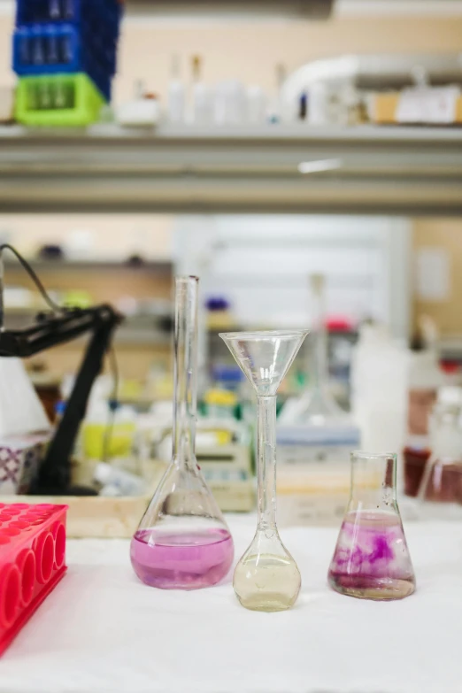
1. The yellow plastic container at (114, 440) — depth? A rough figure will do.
about 6 ft
